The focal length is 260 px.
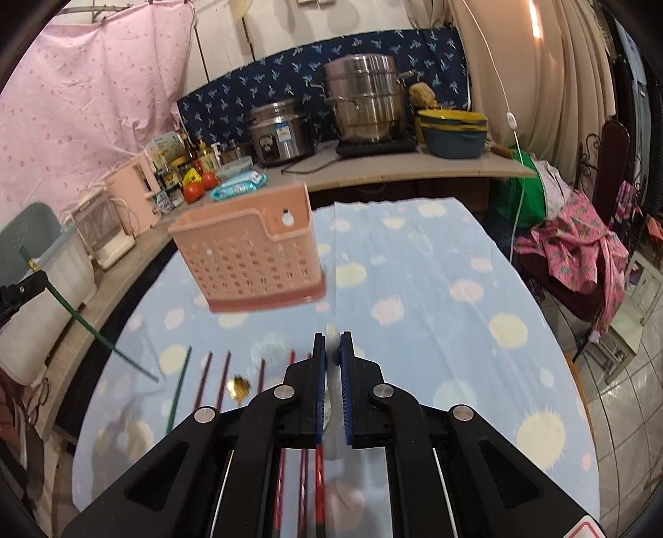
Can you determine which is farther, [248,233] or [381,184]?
[381,184]

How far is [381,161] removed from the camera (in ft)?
2.431

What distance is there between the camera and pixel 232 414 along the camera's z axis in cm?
6.5

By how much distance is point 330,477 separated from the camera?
0.176 m

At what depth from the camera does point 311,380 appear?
81mm

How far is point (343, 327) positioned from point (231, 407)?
0.164 metres

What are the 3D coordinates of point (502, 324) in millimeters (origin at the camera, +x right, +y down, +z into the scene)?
(204, 56, 258)

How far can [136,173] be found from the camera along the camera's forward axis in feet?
1.955

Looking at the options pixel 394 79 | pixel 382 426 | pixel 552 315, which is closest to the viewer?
pixel 382 426

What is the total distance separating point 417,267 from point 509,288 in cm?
14.3

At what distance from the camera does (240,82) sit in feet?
2.994

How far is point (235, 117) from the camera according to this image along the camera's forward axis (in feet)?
3.456

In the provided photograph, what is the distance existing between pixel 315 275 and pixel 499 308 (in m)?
0.247

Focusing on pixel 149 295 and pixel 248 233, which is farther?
pixel 149 295

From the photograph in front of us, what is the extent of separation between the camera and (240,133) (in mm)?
1125

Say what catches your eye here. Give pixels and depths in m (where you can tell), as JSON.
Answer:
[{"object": "green chopstick", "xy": [177, 393], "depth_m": 0.262}, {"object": "pale metal spoon", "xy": [332, 332]}, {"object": "gold spoon", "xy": [240, 387], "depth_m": 0.254}, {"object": "rice cooker", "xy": [282, 133], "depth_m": 0.843}, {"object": "holder", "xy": [257, 261], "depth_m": 0.316}, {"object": "steel steamer pot", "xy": [365, 99], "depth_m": 0.675}]

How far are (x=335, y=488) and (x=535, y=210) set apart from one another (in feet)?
3.173

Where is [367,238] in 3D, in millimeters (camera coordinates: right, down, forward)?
(61, -71, 453)
